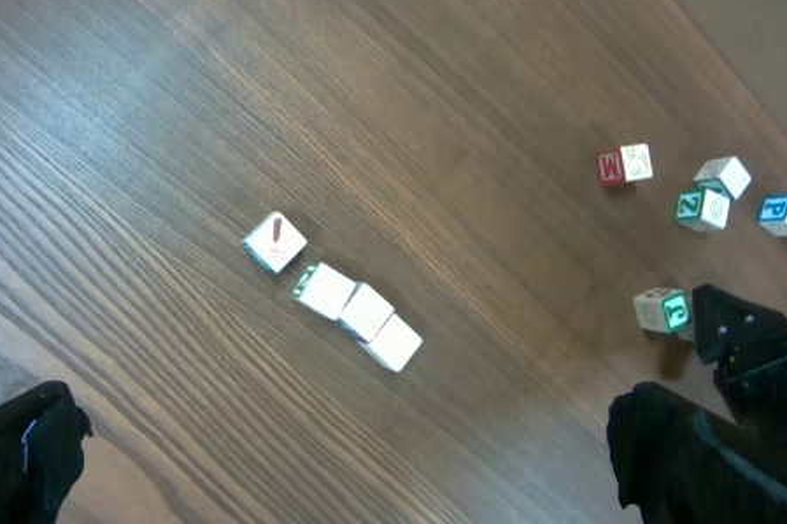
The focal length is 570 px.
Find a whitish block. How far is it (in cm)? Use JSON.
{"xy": [323, 293], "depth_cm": 38.9}
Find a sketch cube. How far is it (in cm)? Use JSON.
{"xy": [703, 205], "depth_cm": 50.7}
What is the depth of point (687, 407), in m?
0.081
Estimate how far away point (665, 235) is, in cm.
52.6
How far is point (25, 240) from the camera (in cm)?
36.2
